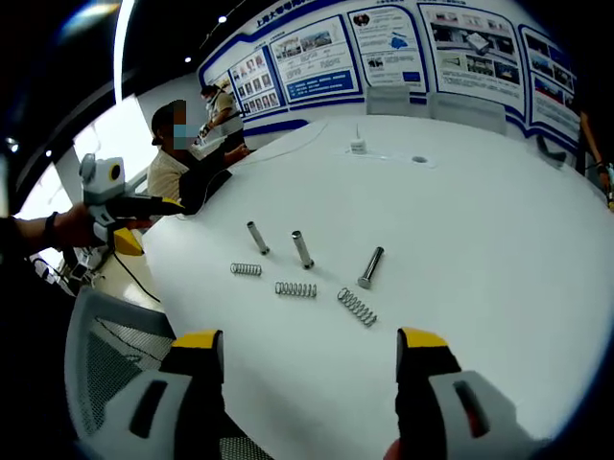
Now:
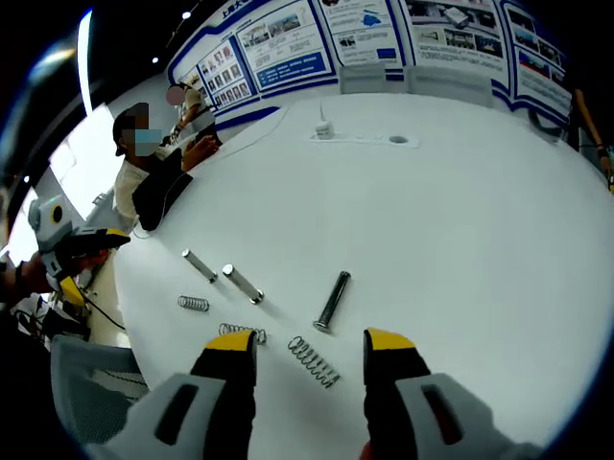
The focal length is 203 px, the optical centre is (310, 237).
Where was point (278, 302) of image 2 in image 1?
[327, 267]
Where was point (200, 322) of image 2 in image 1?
[252, 283]
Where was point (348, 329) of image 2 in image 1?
[382, 289]
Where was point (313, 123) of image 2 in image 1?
[348, 139]
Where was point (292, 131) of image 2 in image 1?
[327, 144]
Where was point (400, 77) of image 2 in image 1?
[423, 100]
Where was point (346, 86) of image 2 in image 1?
[373, 107]
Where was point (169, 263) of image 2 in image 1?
[216, 239]
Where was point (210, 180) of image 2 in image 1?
[251, 177]
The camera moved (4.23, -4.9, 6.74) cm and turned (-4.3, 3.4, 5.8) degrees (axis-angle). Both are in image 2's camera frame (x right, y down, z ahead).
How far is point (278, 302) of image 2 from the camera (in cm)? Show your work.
Same point in image 1: (327, 267)
Lens distortion: small
Without the rotation = (327, 267) rotated by (4.3, -3.4, -5.8) degrees = (317, 250)
Shift in y = 250 − 302 = -52 px
Pixels from centre = 250 − 237 = 13 px
Depth = (focal length × move down − pixels from centre × move ahead) / shift = (203 × (-4.9) − 13 × 6.74) / (-52) = (-994.7 − 87.62) / (-52) = -1082.32 / (-52) = 20.8 cm
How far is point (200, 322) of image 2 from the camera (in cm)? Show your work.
Same point in image 1: (252, 283)
Lens distortion: too large to triangulate
Depth ≈ 20.4 cm
